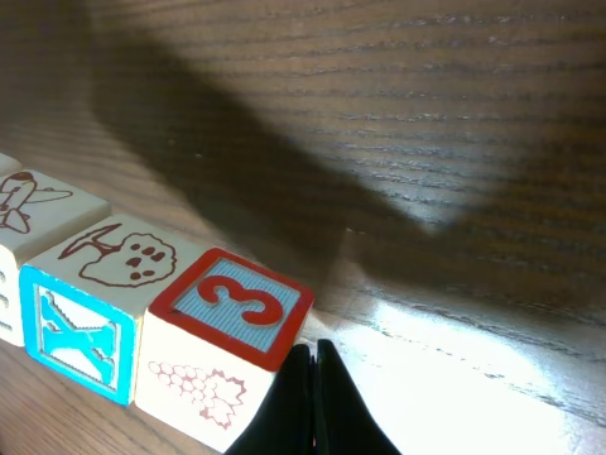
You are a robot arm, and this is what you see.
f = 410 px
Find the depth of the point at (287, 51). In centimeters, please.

11.3

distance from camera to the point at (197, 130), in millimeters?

136

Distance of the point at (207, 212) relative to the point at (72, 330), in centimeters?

5.8

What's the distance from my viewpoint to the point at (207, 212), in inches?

5.6

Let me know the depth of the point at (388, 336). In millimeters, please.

116

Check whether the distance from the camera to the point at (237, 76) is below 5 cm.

Nope

